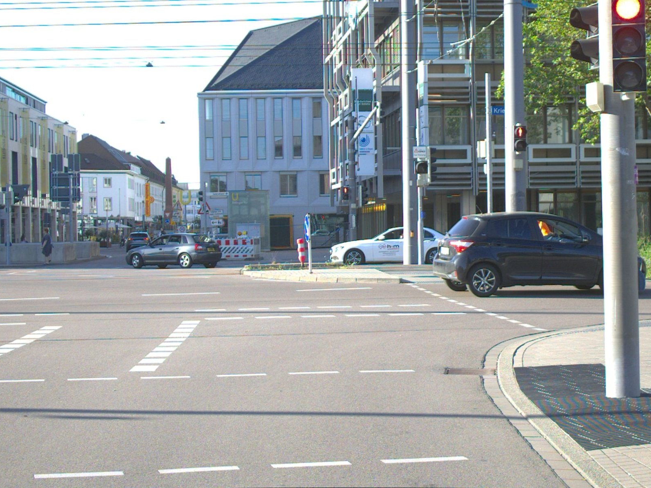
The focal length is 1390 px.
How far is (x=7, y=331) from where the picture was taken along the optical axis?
18821mm

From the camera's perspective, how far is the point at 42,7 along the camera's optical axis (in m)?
33.7

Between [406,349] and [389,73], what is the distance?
171 feet

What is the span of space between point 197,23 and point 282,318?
1830 cm

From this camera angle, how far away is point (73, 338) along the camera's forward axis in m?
17.7

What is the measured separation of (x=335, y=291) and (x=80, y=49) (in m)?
10.9

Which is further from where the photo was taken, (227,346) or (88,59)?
(88,59)

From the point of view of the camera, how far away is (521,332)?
18.2m

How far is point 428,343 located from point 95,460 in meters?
8.27

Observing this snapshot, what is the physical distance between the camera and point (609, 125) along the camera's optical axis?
6229cm

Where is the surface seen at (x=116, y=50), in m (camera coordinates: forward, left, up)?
(33.83, 5.06, 4.66)

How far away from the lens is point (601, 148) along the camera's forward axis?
67195 mm

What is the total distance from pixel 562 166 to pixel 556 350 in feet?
168

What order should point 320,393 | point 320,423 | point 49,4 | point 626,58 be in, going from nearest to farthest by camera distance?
point 320,423 < point 320,393 < point 49,4 < point 626,58

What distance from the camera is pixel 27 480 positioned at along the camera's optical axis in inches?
317

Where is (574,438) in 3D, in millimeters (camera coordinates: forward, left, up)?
(9594, -1718, -1334)

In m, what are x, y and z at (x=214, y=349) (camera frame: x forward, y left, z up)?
(15.88, 1.27, -1.20)

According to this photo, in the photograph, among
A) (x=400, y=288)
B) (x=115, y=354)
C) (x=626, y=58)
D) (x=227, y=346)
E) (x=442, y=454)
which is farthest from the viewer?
(x=626, y=58)

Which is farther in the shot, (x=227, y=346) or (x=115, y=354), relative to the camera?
(x=227, y=346)

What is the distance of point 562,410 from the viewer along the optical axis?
1101 cm

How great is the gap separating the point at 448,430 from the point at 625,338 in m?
7.62

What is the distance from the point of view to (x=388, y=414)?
35.5 ft

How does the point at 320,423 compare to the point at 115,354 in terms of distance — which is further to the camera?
the point at 115,354
